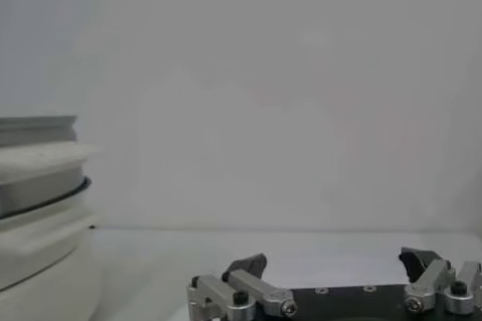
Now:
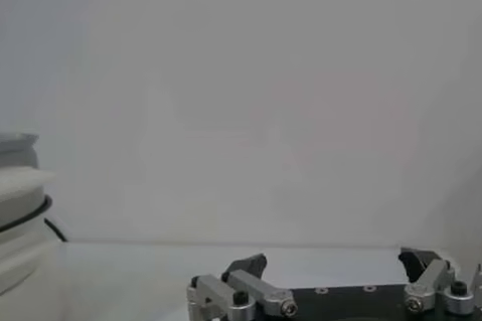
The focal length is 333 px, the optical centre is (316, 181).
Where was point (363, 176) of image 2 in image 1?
[388, 158]
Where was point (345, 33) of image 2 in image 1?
[370, 13]
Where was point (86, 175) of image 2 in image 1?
[112, 162]
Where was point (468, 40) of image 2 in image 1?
out of view
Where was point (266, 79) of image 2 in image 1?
[290, 62]
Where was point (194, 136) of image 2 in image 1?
[218, 121]
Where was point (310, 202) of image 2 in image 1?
[334, 186]
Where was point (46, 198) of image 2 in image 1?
[86, 179]
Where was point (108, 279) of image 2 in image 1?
[138, 261]
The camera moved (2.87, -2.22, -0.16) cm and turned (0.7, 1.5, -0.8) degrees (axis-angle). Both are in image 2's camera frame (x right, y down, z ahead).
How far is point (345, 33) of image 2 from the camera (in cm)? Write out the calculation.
In image 1: (370, 13)
Lens distortion: small
Without the rotation = (370, 13) rotated by (-0.7, -1.5, 0.8) degrees = (363, 19)
Shift in x = 363 - 345 = 18 px
Pixels from centre = 363 - 316 = 47 px
Depth = (focal length · move right - pixels from centre · move ahead) / shift = (333 · 2.87 - 47 · (-0.16)) / 18 = (955.71 - (-7.52)) / 18 = 963.23 / 18 = 53.5 cm
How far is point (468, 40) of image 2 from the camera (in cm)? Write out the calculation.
In image 1: out of view, so can't triangulate
Depth by eye ≈ 52.5 cm
